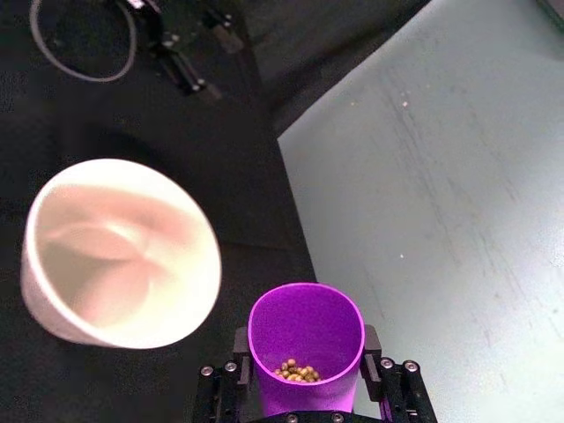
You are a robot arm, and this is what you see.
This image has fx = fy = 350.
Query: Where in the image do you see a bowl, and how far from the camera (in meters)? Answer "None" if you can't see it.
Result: (53, 308), 0.183 metres
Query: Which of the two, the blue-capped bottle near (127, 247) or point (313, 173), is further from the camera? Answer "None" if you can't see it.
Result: None
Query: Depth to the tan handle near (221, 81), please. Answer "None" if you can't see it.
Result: None
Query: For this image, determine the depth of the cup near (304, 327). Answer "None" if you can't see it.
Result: about 0.171 metres
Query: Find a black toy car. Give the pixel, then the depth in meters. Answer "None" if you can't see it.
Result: None
